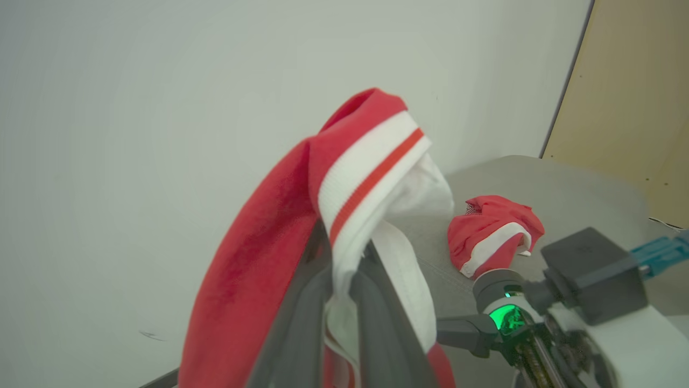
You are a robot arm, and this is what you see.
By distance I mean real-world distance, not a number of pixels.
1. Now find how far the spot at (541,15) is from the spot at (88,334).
about 1648 mm
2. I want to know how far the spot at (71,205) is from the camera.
about 336 mm
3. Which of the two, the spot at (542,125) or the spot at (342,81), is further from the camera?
the spot at (542,125)
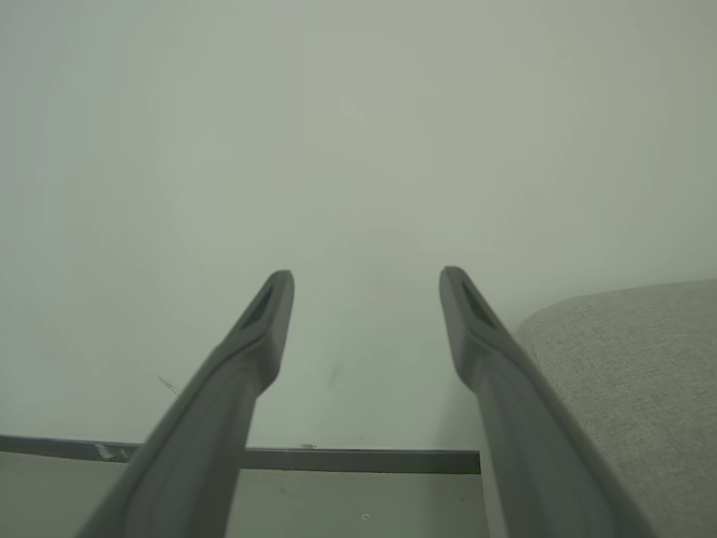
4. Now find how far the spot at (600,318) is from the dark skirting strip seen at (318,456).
about 441 mm
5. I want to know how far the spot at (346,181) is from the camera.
about 353 mm
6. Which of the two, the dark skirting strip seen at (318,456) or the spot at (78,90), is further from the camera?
the dark skirting strip seen at (318,456)
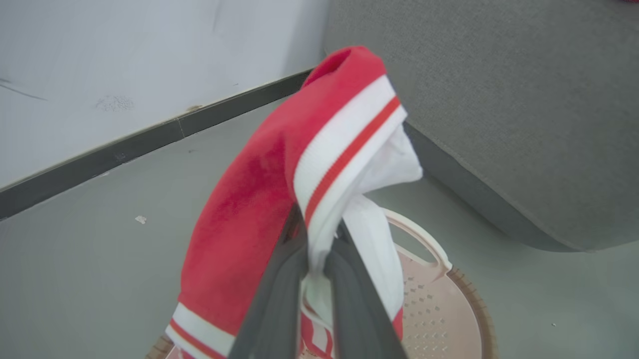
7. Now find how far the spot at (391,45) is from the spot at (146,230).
about 429 mm
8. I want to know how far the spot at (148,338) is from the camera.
about 258 mm
